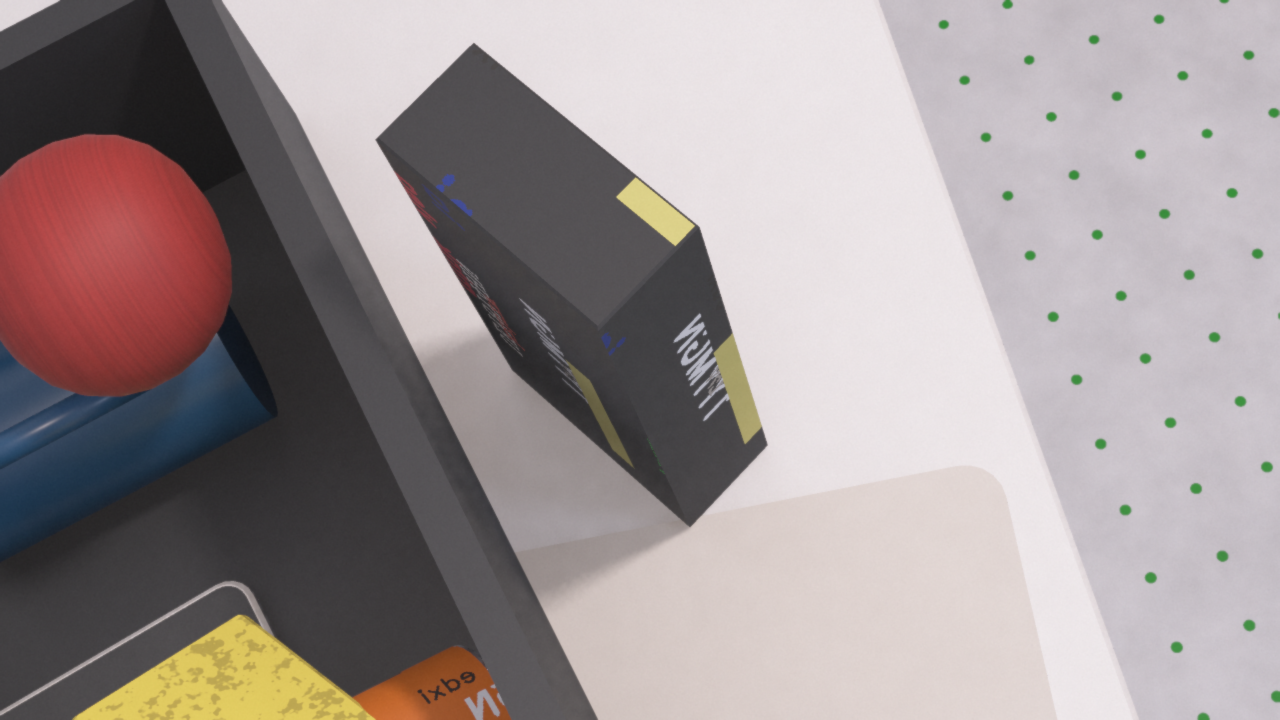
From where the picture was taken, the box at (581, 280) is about 0.555 m away.
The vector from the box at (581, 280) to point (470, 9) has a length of 0.268 m.
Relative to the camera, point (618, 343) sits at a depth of 0.566 m.
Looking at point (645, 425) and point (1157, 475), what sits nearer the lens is point (645, 425).
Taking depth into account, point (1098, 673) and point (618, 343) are 0.211 m apart.
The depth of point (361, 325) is 0.624 m.
